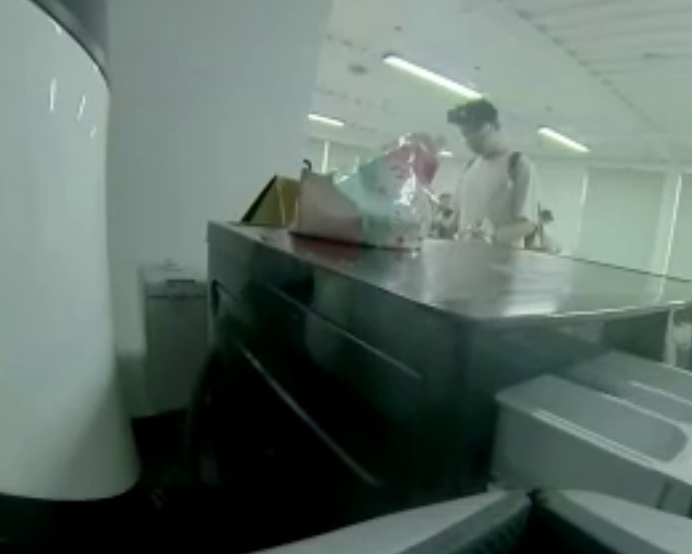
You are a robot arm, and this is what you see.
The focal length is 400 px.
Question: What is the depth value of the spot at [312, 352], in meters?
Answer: Looks like 0.299 m.

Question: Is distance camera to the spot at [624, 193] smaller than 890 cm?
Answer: Yes

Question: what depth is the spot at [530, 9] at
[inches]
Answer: It's about 101.5 in away.

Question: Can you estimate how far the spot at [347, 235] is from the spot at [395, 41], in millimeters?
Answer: 3967 mm

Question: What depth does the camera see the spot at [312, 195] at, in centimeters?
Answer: Close to 48.4 cm.

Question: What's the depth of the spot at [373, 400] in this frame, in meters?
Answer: The camera is 0.227 m from the spot at [373, 400].

